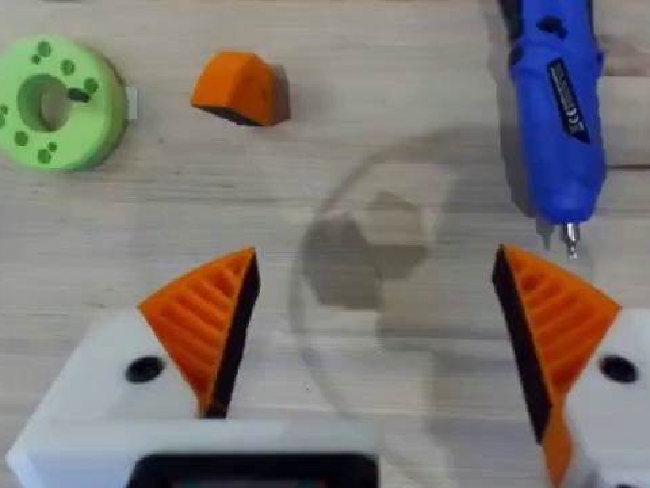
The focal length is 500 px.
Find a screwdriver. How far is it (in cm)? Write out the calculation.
Location: (557, 56)
Endpoints: (521, 131), (598, 120)
Size in the image = √((598 − 521)² + (131 − 120)²) = 78 px
Actual size ≈ 4.4 cm
Distance = focal length × actual size ÷ size in the image = 500 × 4.4 ÷ 78 = 28.2 cm
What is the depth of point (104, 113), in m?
0.323
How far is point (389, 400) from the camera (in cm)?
35.4
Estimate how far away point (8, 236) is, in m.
0.356
